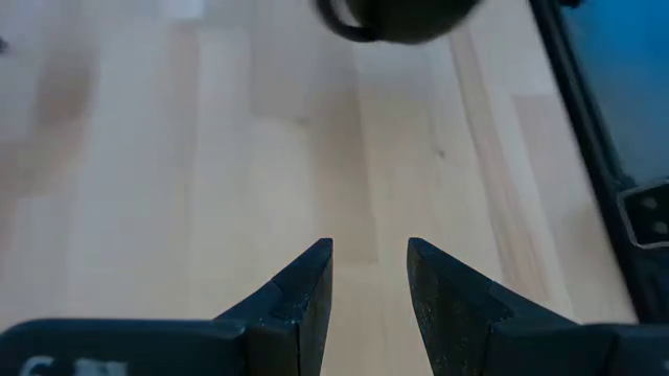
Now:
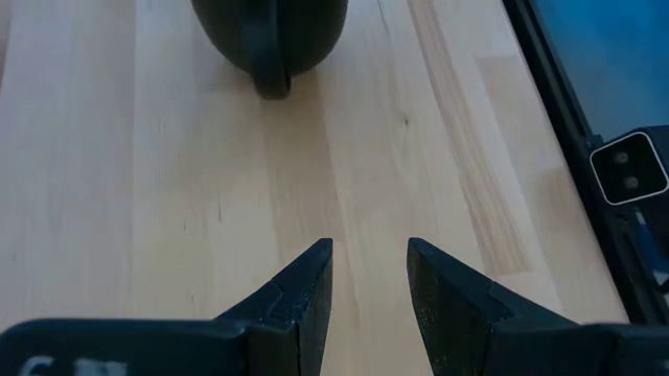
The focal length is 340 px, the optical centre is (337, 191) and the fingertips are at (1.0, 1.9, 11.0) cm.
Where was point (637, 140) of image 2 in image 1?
[666, 189]
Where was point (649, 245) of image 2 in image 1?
out of view
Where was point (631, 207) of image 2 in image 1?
[662, 252]
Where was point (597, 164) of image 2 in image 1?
[629, 206]
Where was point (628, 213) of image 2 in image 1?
[659, 257]
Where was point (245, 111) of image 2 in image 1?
[293, 135]
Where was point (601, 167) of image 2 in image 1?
[632, 209]
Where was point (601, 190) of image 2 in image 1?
[628, 230]
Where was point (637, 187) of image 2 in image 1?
[665, 232]
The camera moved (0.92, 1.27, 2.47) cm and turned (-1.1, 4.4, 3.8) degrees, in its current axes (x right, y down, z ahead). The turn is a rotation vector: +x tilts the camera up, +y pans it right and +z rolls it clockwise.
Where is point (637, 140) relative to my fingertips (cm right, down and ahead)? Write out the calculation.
In image 1: (666, 189)
Lens distortion: small
With the camera's turn undone = (666, 189) rotated by (1.1, -4.4, -3.8) degrees = (618, 163)
Parallax in y = 163 - 140 = 23 px
Pixels from centre = 163 - 191 = -28 px
Depth = (focal length × move down - pixels from centre × move ahead) / parallax = (340 × 1.27 - (-28) × 2.47) / 23 = (431.8 - (-69.16)) / 23 = 500.96 / 23 = 21.8 cm
Right of the camera ≈ 19.5 cm
Down from the camera ≈ -3.3 cm
From the fingertips = (right, down, depth) - fingertips = (19.5, -3.3, 21.8) - (1.0, 1.9, 11.0) = (18.5, -5.2, 10.8) cm
Between the fingers? no
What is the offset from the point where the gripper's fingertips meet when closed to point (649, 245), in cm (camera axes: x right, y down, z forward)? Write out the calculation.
In image 1: out of view, so can't triangulate
Depth ≈ 24.6 cm
Right of the camera ≈ 22.9 cm
Down from the camera ≈ 4.0 cm
From the fingertips = (right, down, depth) - fingertips = (22.9, 4.0, 24.6) - (1.0, 1.9, 11.0) = (21.9, 2.1, 13.6) cm
Between the fingers? no
